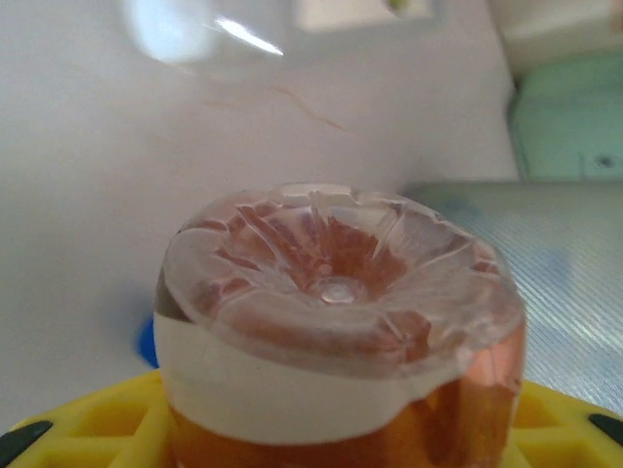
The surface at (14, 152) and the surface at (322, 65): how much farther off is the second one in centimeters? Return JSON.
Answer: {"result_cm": 11.8}
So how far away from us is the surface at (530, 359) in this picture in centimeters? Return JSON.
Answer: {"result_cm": 23.8}
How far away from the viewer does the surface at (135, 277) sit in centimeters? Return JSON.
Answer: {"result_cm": 17.8}
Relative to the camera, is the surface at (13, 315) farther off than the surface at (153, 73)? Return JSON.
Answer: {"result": false}
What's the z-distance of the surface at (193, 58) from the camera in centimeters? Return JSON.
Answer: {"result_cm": 18.6}
